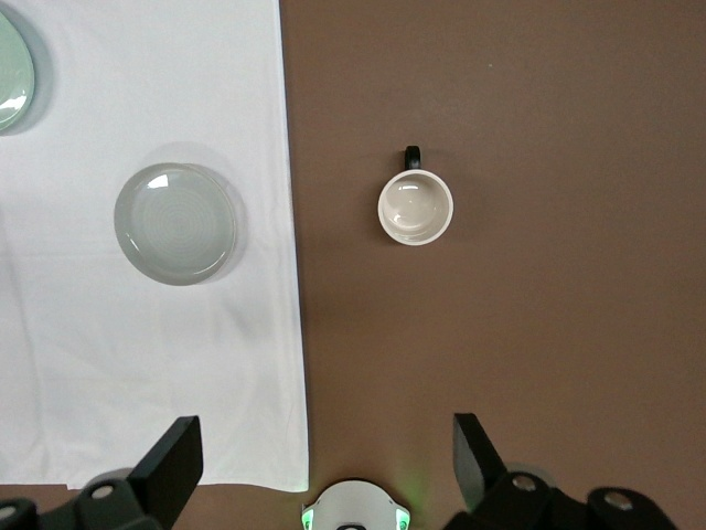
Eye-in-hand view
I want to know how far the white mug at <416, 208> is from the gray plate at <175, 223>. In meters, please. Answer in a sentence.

Measured point to point, the white mug at <416, 208> and the gray plate at <175, 223> are 0.358m apart.

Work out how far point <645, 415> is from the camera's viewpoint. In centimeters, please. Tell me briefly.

Point <645, 415> is at a depth of 67.2cm.

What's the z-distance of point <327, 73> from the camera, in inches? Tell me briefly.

The range from the camera to point <327, 73> is 23.1in.

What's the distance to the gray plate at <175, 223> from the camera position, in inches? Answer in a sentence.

From where the picture was taken, the gray plate at <175, 223> is about 25.1in away.

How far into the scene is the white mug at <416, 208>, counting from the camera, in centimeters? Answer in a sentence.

The camera is separated from the white mug at <416, 208> by 61.4cm.

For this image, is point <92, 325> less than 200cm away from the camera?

yes

